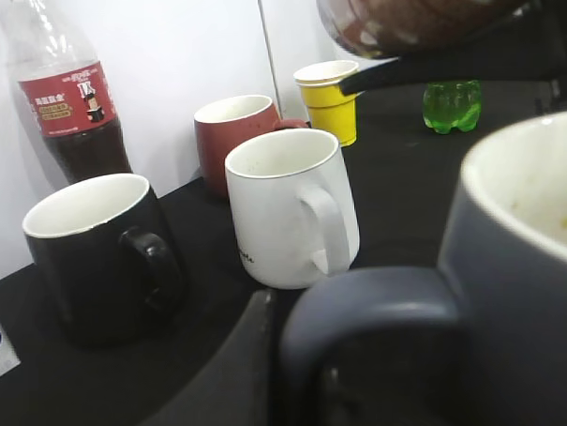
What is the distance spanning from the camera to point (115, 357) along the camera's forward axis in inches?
11.34

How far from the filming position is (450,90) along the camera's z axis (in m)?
0.474

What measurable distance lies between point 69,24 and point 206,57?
17.0cm

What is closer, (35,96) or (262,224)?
(262,224)

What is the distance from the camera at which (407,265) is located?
0.315 m

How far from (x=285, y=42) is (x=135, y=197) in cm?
34.9

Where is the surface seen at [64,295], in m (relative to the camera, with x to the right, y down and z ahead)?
(-0.135, 0.050, 0.285)

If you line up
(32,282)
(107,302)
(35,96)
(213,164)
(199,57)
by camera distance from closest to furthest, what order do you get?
(107,302) < (35,96) < (32,282) < (213,164) < (199,57)

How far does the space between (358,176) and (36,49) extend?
0.954ft

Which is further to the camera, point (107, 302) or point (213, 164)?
point (213, 164)

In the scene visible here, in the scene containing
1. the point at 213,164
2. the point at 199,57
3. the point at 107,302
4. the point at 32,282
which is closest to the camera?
the point at 107,302

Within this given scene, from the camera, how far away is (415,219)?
36.1 centimetres

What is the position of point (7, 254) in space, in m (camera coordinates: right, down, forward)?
(-0.240, 0.036, 0.404)

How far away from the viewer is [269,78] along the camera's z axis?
22.56 inches

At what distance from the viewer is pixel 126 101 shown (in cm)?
44.8

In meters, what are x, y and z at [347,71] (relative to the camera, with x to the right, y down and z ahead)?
(0.069, -0.152, 0.495)

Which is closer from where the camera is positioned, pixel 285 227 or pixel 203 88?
pixel 285 227

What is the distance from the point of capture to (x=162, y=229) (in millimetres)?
301

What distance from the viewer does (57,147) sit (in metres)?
0.363

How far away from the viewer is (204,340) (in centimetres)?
28.6

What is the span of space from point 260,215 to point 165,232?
0.065m

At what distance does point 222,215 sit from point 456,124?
262 mm

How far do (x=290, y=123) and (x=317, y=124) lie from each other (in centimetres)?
10.2
